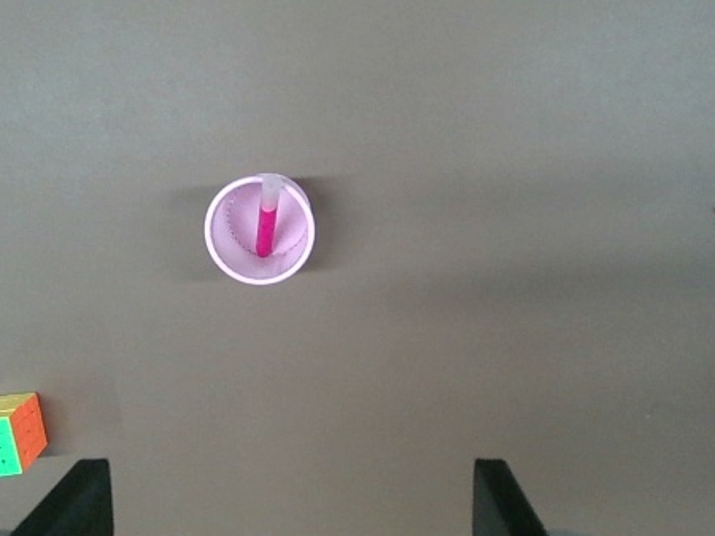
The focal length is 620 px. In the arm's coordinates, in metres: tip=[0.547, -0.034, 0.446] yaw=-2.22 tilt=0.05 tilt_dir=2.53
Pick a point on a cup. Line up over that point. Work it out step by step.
Cup: pixel (220, 231)
Going straight down, the gripper lands at: (321, 266)
Gap right in the image ≈ -0.088 m
Gap up in the image ≈ 0.042 m
Image right, in the arm's axes = (cos(yaw), sin(yaw)) = (cos(-2.22), sin(-2.22)) = (-0.605, -0.797)
Image up, in the arm's axes = (-sin(yaw), cos(yaw)) = (0.797, -0.605)
Move = gap right · image right + gap up · image up = -0.088 · (-0.605, -0.797) + 0.042 · (0.797, -0.605) = (0.087, 0.045) m
Target = tip + move = (0.547, -0.034) + (0.087, 0.045) = (0.634, 0.011) m
Length of the move = √(0.087² + 0.045²) = 0.098 m
Lined up before moving (within 0.02 m)? 0.098 ≥ 0.02, so no
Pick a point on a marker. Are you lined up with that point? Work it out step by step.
Marker: pixel (267, 217)
Going straight down, the gripper lands at: (321, 266)
Gap right in the image ≈ -0.044 m
Gap up in the image ≈ 0.055 m
Image right, in the arm's axes = (cos(yaw), sin(yaw)) = (cos(-2.22), sin(-2.22)) = (-0.605, -0.797)
Image up, in the arm's axes = (-sin(yaw), cos(yaw)) = (0.797, -0.605)
Move = gap right · image right + gap up · image up = -0.044 · (-0.605, -0.797) + 0.055 · (0.797, -0.605) = (0.070, 0.002) m
Target = tip + move = (0.547, -0.034) + (0.070, 0.002) = (0.617, -0.032) m
Length of the move = √(0.070² + 0.002²) = 0.070 m
Lined up (within 0.02 m)? 0.070 ≥ 0.02, so no
